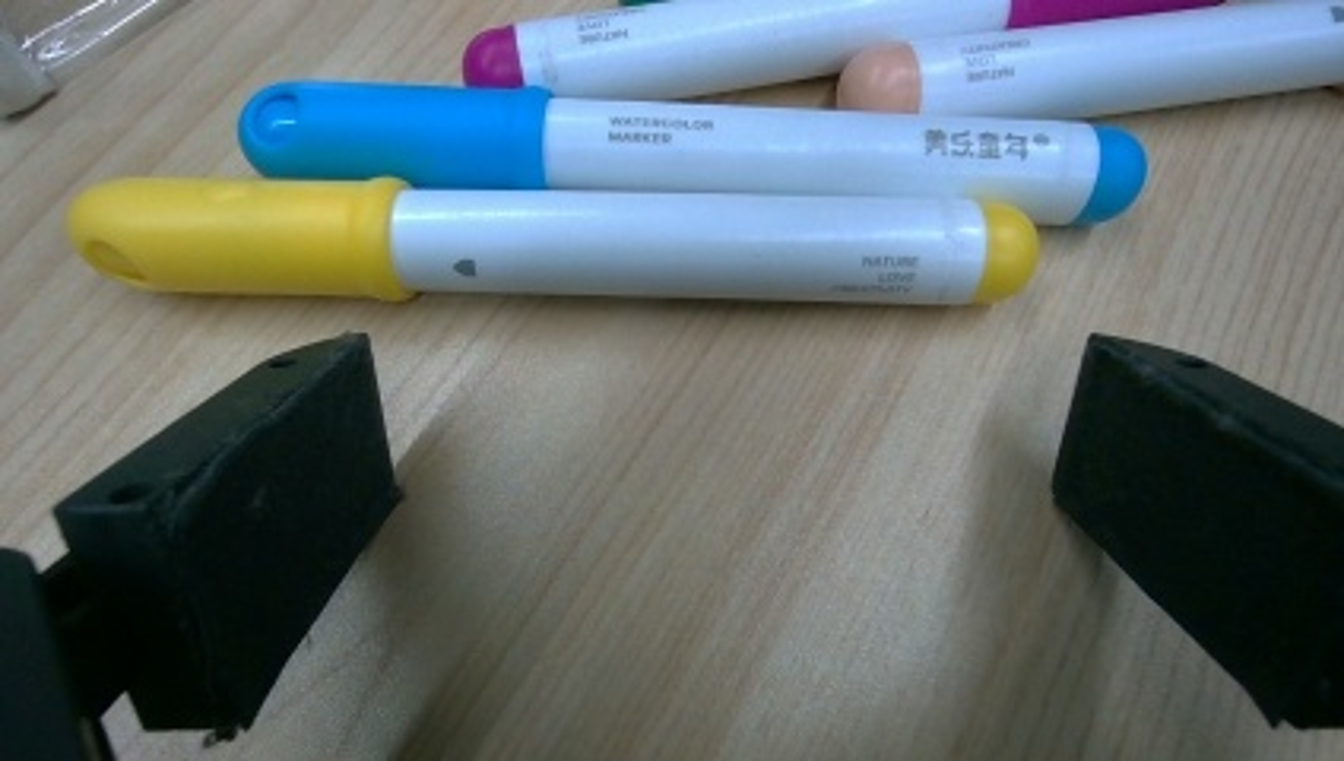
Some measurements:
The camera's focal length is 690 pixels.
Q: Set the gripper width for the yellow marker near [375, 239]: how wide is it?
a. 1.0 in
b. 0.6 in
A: b
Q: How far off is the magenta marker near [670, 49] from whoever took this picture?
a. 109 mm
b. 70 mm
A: a
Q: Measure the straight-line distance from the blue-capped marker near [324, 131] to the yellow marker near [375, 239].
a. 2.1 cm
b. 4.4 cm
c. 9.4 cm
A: a
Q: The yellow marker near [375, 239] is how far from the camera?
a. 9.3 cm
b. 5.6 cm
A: a
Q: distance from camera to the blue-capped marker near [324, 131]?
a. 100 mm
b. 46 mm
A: a
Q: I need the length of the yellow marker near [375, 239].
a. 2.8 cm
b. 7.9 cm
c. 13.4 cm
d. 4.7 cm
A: c
